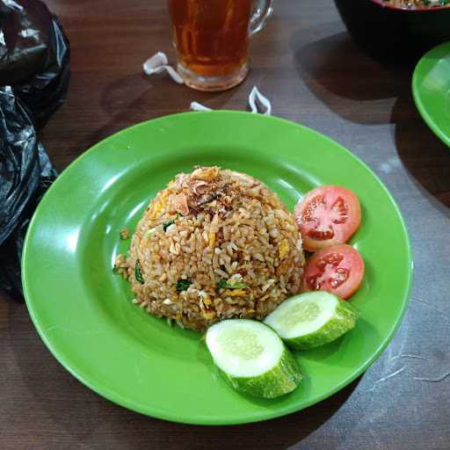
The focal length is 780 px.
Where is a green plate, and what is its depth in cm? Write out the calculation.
Pixel: (143, 338)
Endpoints: (25, 286), (407, 238)
Apparent size = sqrt((407 - 25)**2 + (286 - 238)**2) = 385 px
Real size ~ 24.7 cm
Distance from the camera = focal length * real size / apparent size = 780 * 24.7 / 385 = 50.0 cm
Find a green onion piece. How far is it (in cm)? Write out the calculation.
Pixel: (231, 286)
Endpoints: (217, 284), (248, 286)
Apparent size = sqrt((248 - 217)**2 + (286 - 284)**2) = 31 px
Real size ~ 1.9 cm
Distance from the camera = focal length * real size / apparent size = 780 * 1.9 / 31 = 47.8 cm
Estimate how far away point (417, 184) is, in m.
0.593
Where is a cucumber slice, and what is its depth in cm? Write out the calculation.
Pixel: (252, 358)
Endpoints: (210, 327), (293, 388)
Apparent size = sqrt((293 - 210)**2 + (388 - 327)**2) = 103 px
Real size ~ 5.8 cm
Distance from the camera = focal length * real size / apparent size = 780 * 5.8 / 103 = 43.9 cm
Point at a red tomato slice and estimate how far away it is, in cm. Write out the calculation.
Pixel: (327, 216)
Endpoints: (301, 236), (355, 195)
Apparent size = sqrt((355 - 301)**2 + (236 - 195)**2) = 68 px
Real size ~ 4.6 cm
Distance from the camera = focal length * real size / apparent size = 780 * 4.6 / 68 = 52.8 cm
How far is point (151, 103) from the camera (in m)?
0.666
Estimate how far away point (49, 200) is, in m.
0.521
